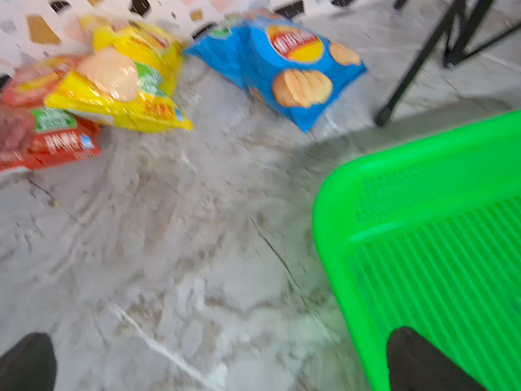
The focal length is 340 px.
[request] If the camera had to face the yellow bag seen at (118, 89) squarely, which way would it rotate, right or left?
A. right B. left
[reply] B
[request] Going by the picture, should the yellow bag seen at (118, 89) be shifted right or left to make it more off-centre?
A. right B. left
[reply] B
